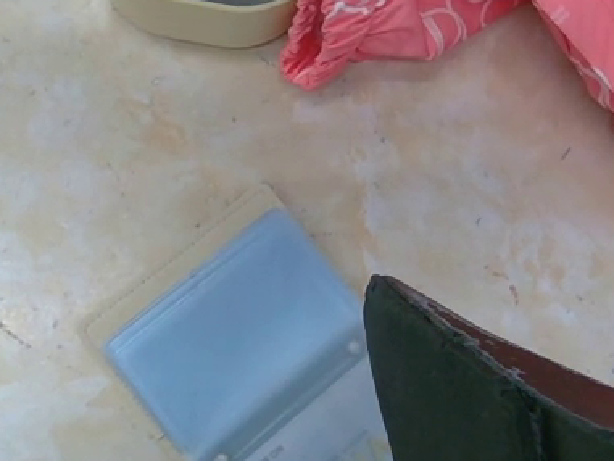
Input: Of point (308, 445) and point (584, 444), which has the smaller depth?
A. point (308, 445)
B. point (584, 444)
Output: B.
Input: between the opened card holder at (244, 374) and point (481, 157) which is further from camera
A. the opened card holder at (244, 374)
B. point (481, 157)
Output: B.
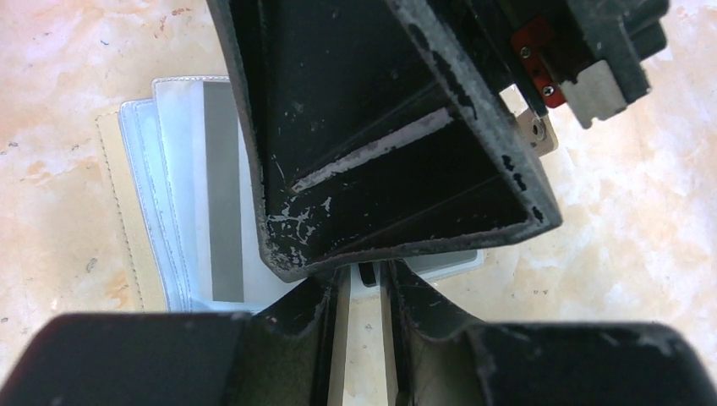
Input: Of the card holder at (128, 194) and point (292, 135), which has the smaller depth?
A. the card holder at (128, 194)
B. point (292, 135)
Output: B.
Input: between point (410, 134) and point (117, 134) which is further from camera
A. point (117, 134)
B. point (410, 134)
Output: A.
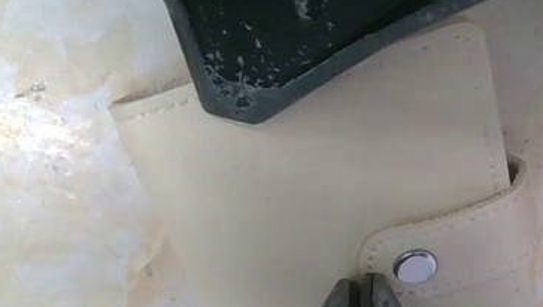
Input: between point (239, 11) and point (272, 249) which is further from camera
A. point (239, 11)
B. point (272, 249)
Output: B.
